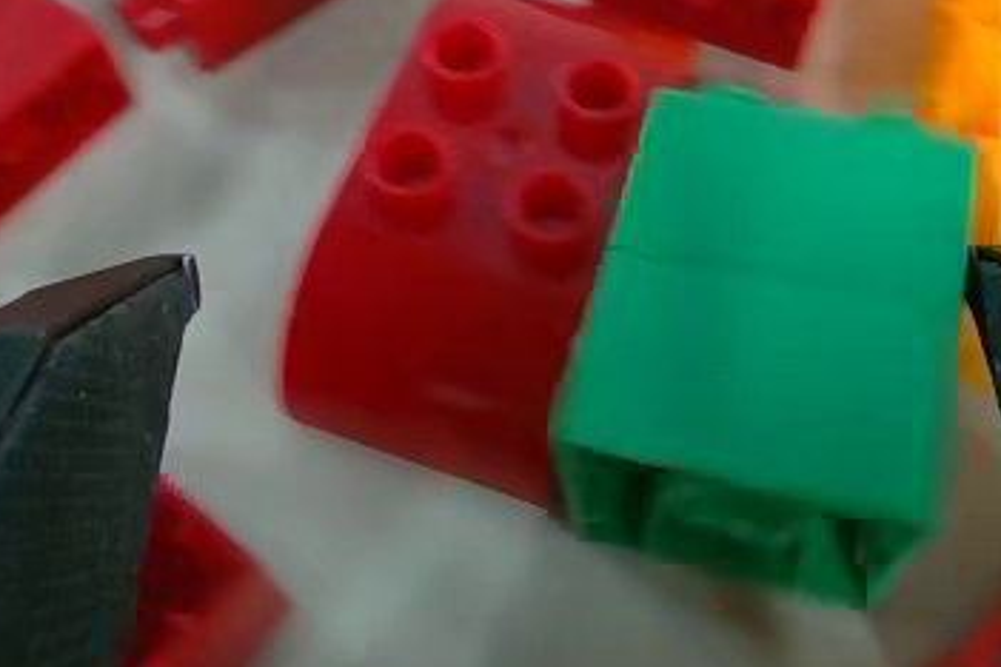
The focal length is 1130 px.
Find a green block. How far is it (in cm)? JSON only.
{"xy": [774, 346], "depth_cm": 9.4}
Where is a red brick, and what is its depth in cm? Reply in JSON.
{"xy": [466, 229], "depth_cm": 11.1}
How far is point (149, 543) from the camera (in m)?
0.096
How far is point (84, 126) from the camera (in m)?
0.136
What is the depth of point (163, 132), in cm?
14.3
